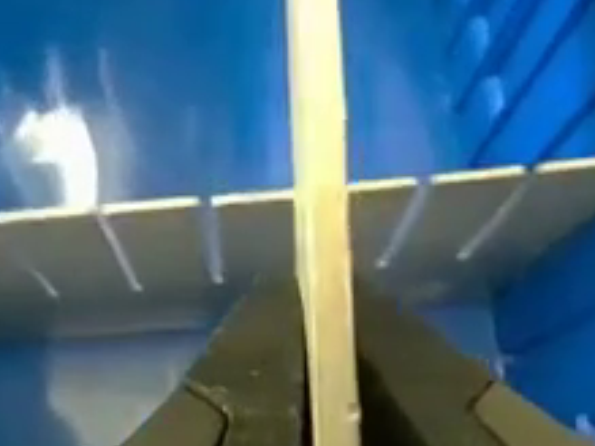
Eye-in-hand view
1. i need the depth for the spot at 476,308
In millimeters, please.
Estimated at 363 mm.
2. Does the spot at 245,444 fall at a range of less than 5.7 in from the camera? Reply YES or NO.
YES
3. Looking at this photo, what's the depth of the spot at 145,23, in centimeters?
Looks like 40.1 cm.
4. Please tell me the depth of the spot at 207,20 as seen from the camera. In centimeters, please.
That's 39.9 cm.
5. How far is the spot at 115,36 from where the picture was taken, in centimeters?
39.9 cm.
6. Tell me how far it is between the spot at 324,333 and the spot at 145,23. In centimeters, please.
About 34.8 cm apart.
